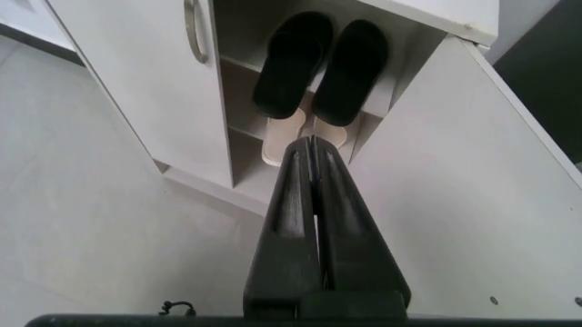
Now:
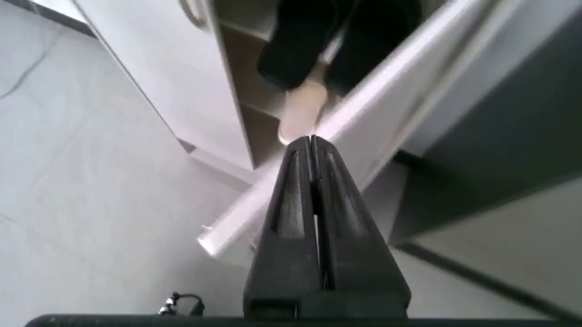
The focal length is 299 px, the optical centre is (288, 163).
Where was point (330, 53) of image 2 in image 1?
[315, 84]
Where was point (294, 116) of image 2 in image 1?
[273, 137]
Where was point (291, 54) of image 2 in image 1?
[282, 85]
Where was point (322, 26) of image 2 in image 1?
[308, 62]
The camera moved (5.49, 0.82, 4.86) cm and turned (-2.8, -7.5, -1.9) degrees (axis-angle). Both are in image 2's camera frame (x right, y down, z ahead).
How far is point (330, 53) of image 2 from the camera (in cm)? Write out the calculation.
Match in image 1: (315, 84)
Lens distortion: small
Corrected for the turn = (315, 84) rotated by (2.8, 7.5, 1.9) degrees = (359, 68)
Shift in x = 359 − 330 = 29 px
Pixels from centre = 359 − 288 = 71 px
Depth = (focal length × move right − pixels from centre × move ahead) / shift = (299 × 5.49 − 71 × 4.86) / 29 = (1641.51 − 345.06) / 29 = 1296.45 / 29 = 44.7 cm
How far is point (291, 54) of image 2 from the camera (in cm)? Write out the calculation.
Match in image 1: (282, 85)
Lens distortion: small
Corrected for the turn = (282, 85) rotated by (2.8, 7.5, 1.9) degrees = (324, 69)
Shift in x = 324 − 291 = 33 px
Pixels from centre = 324 − 288 = 36 px
Depth = (focal length × move right − pixels from centre × move ahead) / shift = (299 × 5.49 − 36 × 4.86) / 33 = (1641.51 − 174.96) / 33 = 1466.55 / 33 = 44.4 cm
